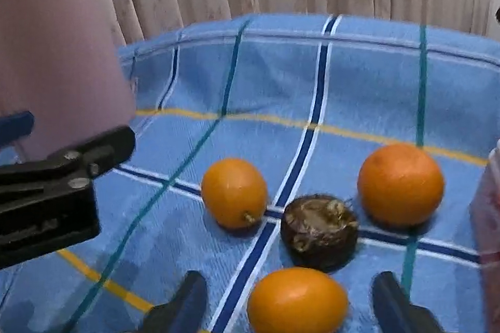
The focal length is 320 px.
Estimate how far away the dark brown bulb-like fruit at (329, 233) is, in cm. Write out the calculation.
Real size ~ 3.7 cm
Edge pixels: (281, 222), (357, 240)
Size in the image = sqrt((357 - 281)**2 + (240 - 222)**2) = 78 px
Depth = focal length * real size / size in the image = 320 * 3.7 / 78 = 15.2 cm
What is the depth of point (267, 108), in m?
0.243
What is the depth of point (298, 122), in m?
0.230
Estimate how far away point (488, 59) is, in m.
0.190
